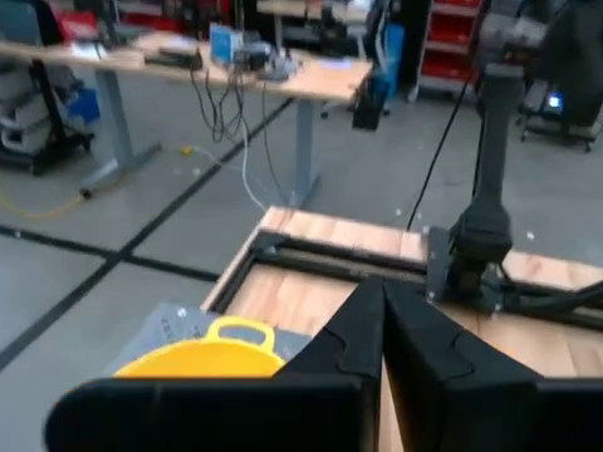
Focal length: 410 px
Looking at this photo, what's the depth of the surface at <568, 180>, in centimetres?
285.9 centimetres.
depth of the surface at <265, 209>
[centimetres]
243.3 centimetres.
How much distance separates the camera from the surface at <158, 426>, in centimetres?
3.7 centimetres.
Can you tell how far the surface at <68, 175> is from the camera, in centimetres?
266.5 centimetres.
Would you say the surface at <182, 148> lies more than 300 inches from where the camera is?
No.
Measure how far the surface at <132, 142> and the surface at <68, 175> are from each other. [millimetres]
551 millimetres.
